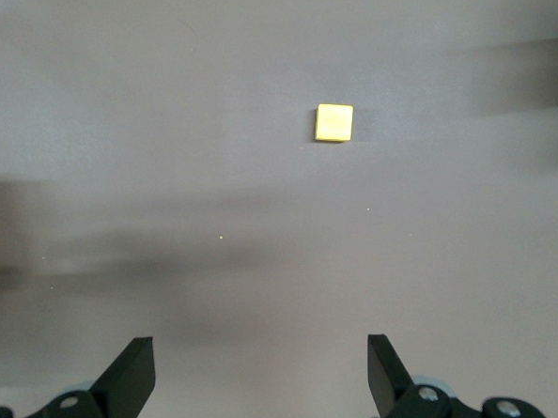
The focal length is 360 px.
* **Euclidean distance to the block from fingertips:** 0.42 m
